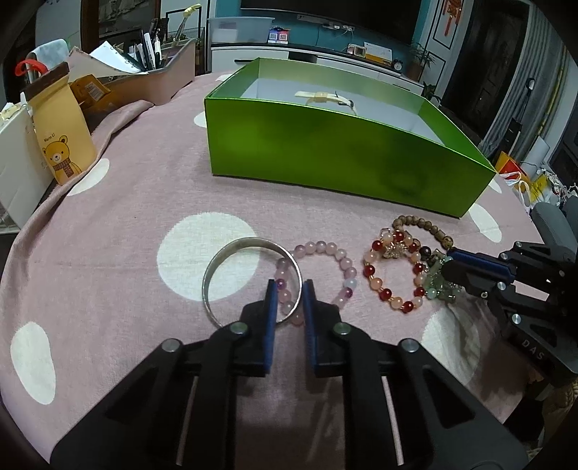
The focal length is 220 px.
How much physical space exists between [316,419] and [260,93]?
38.6 centimetres

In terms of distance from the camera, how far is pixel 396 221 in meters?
0.176

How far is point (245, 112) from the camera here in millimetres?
139

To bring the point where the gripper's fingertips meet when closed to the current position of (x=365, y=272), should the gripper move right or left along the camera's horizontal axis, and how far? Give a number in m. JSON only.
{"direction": "right", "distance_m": 0.053}

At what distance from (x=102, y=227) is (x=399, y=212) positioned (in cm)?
26.6

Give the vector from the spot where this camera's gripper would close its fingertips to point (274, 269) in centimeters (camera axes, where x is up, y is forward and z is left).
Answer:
(0.9, 1.1, 0.9)

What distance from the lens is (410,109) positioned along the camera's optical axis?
0.290 meters

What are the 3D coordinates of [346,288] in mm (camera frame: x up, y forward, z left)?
(-38, 137, -37)

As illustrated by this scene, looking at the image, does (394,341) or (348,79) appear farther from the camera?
(348,79)

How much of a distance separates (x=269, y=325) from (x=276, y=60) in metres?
0.333

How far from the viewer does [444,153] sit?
5.66 inches

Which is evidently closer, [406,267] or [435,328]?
[435,328]

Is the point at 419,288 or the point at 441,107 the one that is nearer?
the point at 419,288

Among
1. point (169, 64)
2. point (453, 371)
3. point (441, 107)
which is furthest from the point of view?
point (441, 107)

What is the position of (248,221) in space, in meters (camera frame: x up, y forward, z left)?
(0.005, 0.161, 0.029)

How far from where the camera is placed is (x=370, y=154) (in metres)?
0.159

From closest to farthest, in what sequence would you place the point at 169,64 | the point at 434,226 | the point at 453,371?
the point at 453,371 → the point at 434,226 → the point at 169,64

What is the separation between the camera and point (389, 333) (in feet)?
0.399

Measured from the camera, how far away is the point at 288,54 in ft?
4.402

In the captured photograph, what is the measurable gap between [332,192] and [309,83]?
207 millimetres

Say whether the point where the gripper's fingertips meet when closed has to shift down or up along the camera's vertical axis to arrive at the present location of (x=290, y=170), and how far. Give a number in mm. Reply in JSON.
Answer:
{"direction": "up", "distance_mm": 83}

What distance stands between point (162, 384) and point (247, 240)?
109mm

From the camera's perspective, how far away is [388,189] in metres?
0.185

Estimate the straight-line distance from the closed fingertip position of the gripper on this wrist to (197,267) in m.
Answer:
0.060

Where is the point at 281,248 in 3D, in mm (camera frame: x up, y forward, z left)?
(-13, 145, 5)

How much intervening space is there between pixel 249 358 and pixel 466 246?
234 mm

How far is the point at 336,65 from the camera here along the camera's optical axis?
57.25 inches
